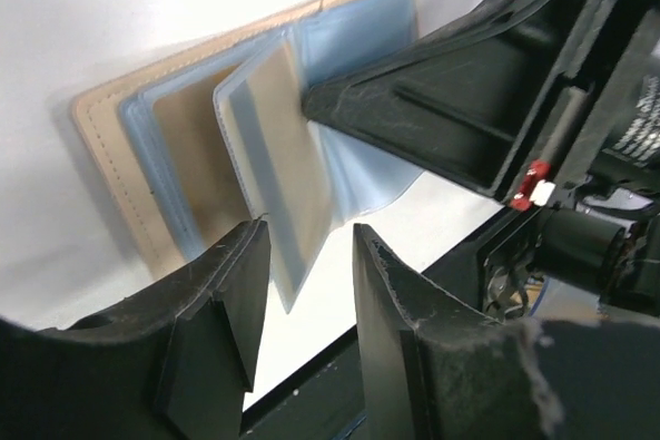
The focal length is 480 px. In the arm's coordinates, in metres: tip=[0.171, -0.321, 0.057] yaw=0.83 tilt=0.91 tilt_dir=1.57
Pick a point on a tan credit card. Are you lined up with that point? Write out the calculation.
Tan credit card: pixel (274, 134)
Spot straight below the gripper: (221, 190)
Offset right in the image ≈ 0.018 m
Offset up in the image ≈ 0.020 m
Image right, in the arm's axes = (cos(yaw), sin(yaw)) = (cos(0.83), sin(0.83)) = (0.675, 0.738)
Image up, in the arm's axes = (-sin(yaw), cos(yaw)) = (-0.738, 0.675)
Move = offset right × image right + offset up × image up = 0.018 × (0.675, 0.738) + 0.020 × (-0.738, 0.675) = (-0.003, 0.027) m
Goal = tip + move = (0.171, -0.321) + (-0.003, 0.027) = (0.168, -0.294) m
Length of the move = √((-0.003)² + 0.027²) = 0.027 m
Lined up (within 0.02 m)? 0.027 ≥ 0.02, so no
